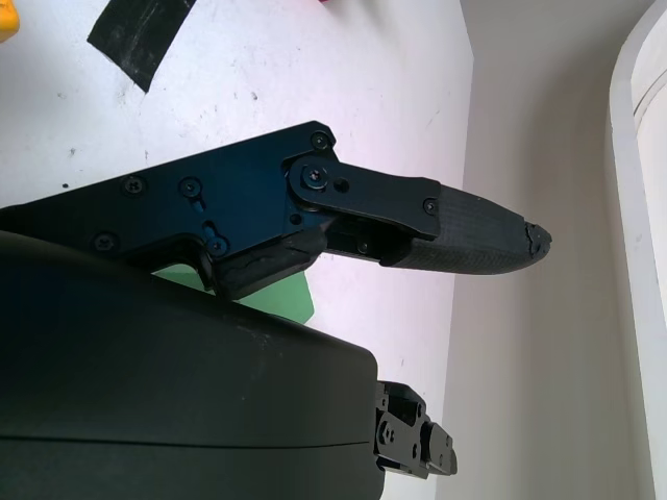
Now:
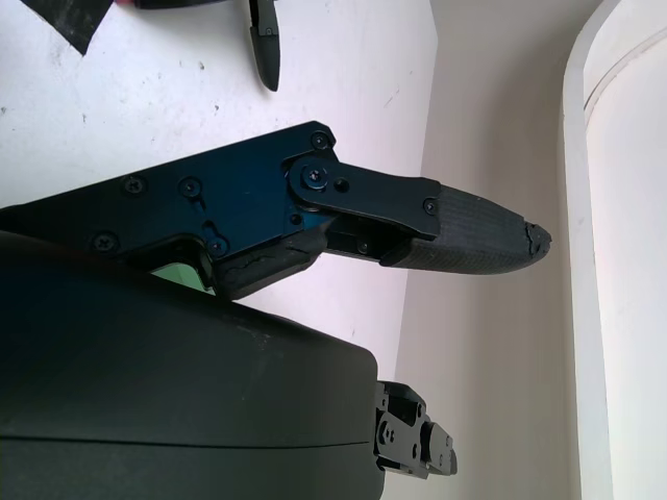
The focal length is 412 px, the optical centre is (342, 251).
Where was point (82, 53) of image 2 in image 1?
[145, 91]
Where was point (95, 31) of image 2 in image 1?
[157, 68]
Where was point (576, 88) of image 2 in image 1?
[624, 98]
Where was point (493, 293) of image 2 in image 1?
[543, 315]
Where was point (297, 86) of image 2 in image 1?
[344, 111]
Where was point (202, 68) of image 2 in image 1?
[255, 98]
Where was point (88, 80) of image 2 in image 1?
[149, 117]
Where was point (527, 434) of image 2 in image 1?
[590, 470]
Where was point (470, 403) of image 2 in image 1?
[523, 434]
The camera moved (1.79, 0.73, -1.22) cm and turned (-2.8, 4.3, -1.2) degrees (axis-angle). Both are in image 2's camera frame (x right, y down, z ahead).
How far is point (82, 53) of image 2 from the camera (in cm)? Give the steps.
In image 1: (145, 91)
Lens distortion: small
Corrected for the turn = (145, 91) rotated by (2.8, -4.3, 1.2) degrees = (105, 56)
Shift in x = 105 − 82 = 23 px
Pixels from centre = 105 − 342 = -237 px
Depth = (focal length × move right − pixels from centre × move ahead) / shift = (412 × 1.79 − (-237) × (-1.22)) / 23 = (737.48 − 289.14) / 23 = 448.34 / 23 = 19.5 cm
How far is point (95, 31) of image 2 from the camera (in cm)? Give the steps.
In image 1: (157, 68)
Lens distortion: small
Corrected for the turn = (157, 68) rotated by (2.8, -4.3, 1.2) degrees = (118, 31)
Shift in x = 118 − 95 = 23 px
Pixels from centre = 118 − 342 = -224 px
Depth = (focal length × move right − pixels from centre × move ahead) / shift = (412 × 1.79 − (-224) × (-1.22)) / 23 = (737.48 − 273.28) / 23 = 464.2 / 23 = 20.2 cm
